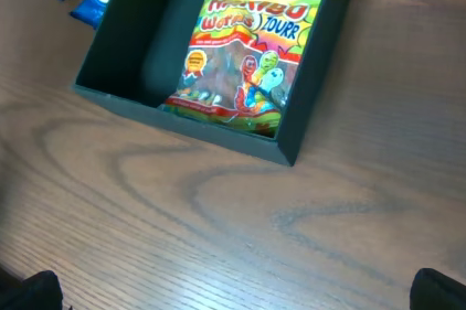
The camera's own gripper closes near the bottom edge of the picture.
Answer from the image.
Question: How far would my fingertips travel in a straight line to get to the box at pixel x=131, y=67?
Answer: I estimate 33.6 centimetres.

